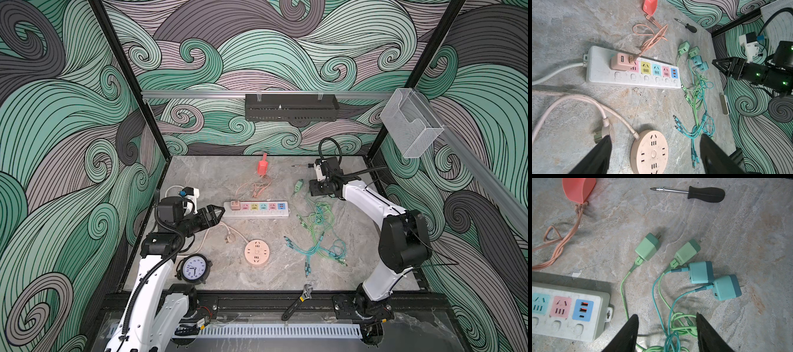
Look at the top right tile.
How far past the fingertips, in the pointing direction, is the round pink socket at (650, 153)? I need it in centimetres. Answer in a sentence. Ignoring sideways offset, the round pink socket at (650, 153) is ahead of the fingertips along the gripper's pointing direction by 11.3 centimetres.
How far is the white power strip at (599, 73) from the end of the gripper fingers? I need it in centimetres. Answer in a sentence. Measured at the fingertips, my distance to the white power strip at (599, 73) is 20.7 centimetres.
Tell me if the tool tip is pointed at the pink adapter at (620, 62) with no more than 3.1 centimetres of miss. Nope
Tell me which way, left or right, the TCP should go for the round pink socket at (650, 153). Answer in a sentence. In the photo, the round pink socket at (650, 153) is found to the left of the gripper.
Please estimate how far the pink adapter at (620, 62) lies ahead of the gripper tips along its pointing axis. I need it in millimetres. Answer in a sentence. The forward offset of the pink adapter at (620, 62) from the gripper's fingertips along the approach axis is 166 millimetres.
